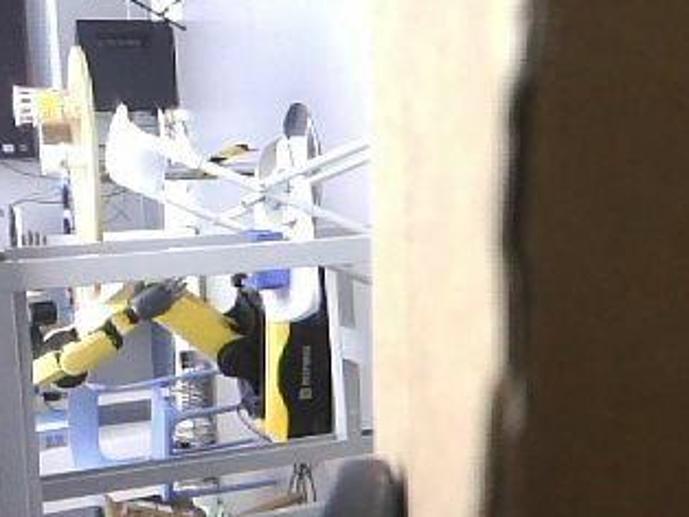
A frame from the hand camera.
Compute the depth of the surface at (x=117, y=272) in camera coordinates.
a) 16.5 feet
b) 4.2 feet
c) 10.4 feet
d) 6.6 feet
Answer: b
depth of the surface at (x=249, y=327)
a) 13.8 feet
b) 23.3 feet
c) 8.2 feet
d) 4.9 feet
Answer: c
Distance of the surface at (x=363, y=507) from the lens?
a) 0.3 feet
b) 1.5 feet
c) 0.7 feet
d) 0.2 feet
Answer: a
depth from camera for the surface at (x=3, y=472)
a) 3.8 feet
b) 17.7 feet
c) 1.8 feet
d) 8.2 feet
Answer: a
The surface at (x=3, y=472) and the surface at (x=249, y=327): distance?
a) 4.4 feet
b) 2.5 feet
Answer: a
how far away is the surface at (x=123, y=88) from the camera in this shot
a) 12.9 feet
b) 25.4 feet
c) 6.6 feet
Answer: a
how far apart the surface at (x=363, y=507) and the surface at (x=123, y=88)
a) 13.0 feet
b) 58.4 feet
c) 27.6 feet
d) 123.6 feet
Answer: a
